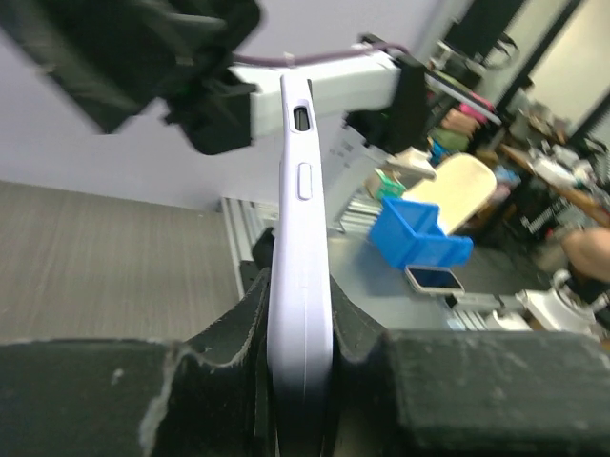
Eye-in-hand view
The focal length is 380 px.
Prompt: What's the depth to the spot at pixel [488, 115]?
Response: 39.5 inches

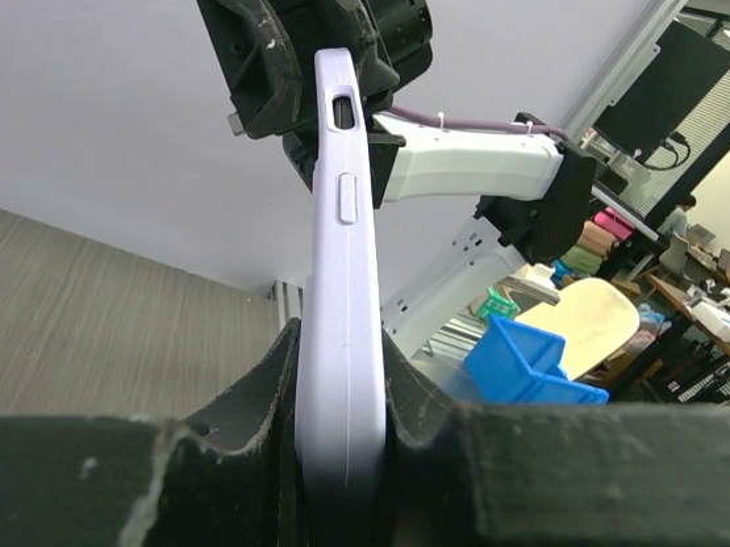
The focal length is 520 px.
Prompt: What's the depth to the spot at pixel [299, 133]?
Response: 13.9 inches

